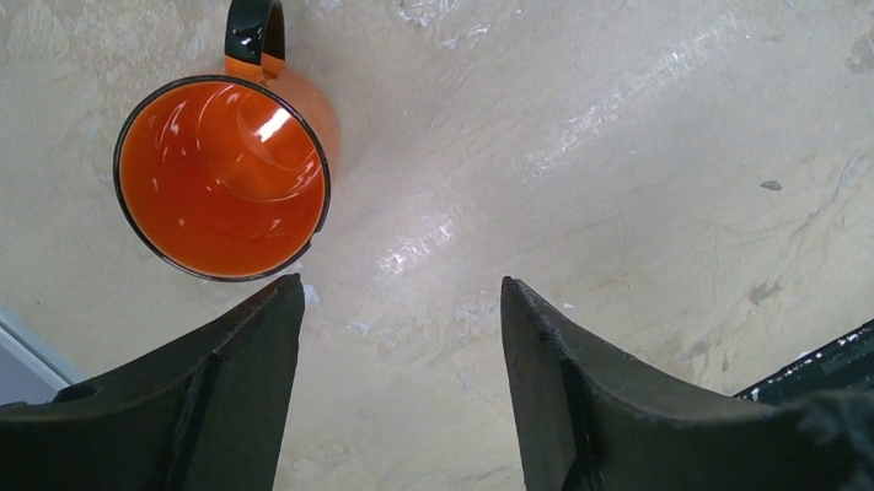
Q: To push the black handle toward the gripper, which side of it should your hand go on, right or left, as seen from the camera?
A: left
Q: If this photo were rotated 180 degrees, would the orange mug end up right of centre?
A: yes
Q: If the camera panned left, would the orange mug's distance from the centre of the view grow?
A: no
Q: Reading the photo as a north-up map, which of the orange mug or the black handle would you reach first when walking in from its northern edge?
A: the black handle
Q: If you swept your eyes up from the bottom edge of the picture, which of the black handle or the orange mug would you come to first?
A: the orange mug
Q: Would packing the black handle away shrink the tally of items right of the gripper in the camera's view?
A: no
